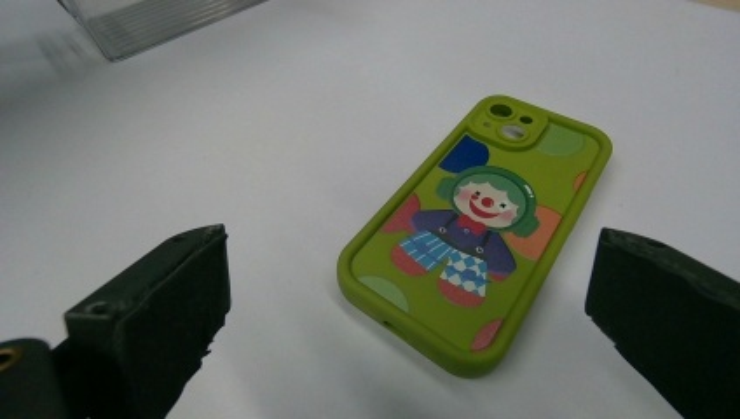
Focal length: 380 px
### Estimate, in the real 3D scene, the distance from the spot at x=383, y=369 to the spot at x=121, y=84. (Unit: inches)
11.1 inches or so.

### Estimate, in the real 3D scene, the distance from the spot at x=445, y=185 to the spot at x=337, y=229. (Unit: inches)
2.2 inches or so.

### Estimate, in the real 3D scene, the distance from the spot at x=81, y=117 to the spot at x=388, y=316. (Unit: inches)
10.1 inches or so.

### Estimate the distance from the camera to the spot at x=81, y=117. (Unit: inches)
Around 10.2 inches.

